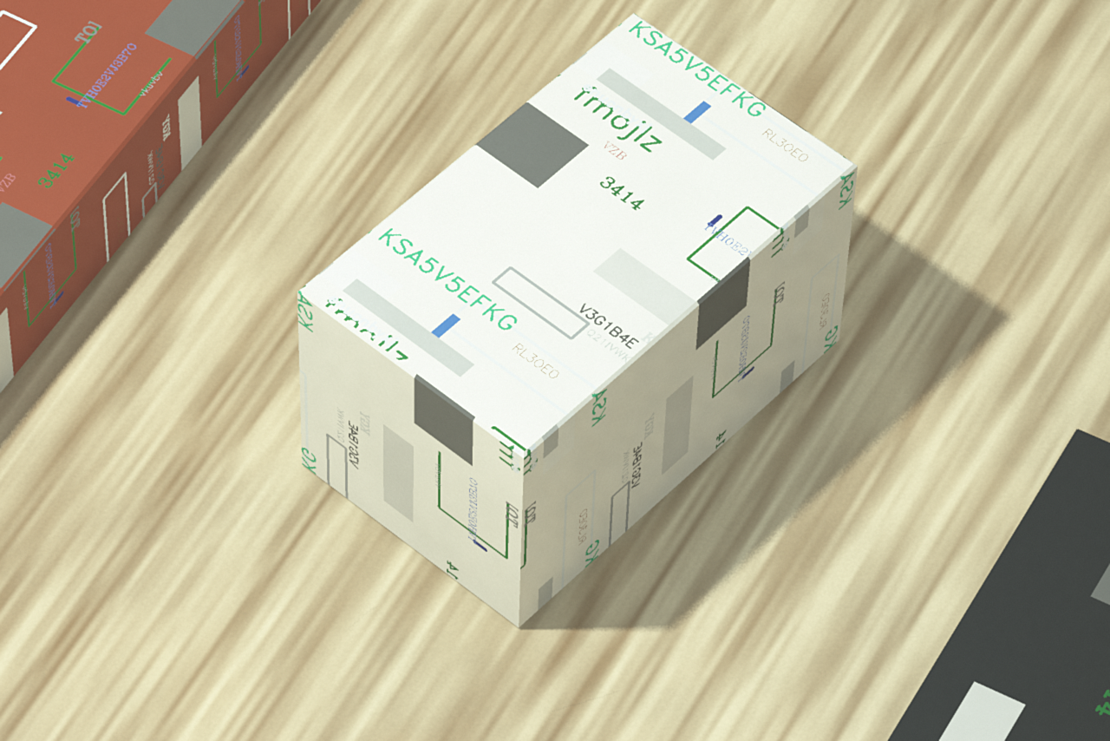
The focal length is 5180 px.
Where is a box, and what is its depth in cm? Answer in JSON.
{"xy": [573, 316], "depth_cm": 118.0}
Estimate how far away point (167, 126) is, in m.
1.271
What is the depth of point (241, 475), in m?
1.235
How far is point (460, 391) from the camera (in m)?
1.166
